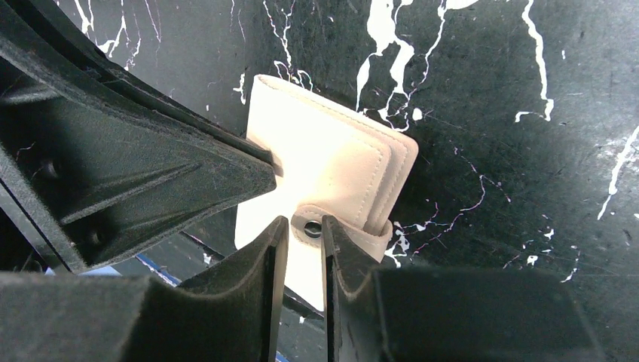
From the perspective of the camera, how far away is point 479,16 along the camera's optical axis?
10.5 centimetres

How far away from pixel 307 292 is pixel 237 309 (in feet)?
0.405

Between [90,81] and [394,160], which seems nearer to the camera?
[90,81]

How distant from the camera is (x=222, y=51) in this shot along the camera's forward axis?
16.6 centimetres

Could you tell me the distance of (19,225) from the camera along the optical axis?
102 mm

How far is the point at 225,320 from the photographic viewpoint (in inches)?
2.19

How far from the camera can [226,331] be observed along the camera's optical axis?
56 mm

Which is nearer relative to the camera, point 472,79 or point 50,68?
point 50,68

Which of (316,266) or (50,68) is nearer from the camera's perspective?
(50,68)

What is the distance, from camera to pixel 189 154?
0.123m

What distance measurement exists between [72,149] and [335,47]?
0.103 metres

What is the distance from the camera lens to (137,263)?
0.341 meters

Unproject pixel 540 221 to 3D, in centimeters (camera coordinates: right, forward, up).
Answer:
(8.2, 12.1, -1.4)

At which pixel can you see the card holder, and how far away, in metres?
(331, 151), 0.138 metres

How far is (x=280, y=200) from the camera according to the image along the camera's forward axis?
0.543ft

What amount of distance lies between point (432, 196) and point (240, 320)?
0.100 m

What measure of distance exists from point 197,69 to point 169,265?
0.204 meters

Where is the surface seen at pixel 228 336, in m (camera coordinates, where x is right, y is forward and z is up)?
(-0.016, 0.058, -0.027)
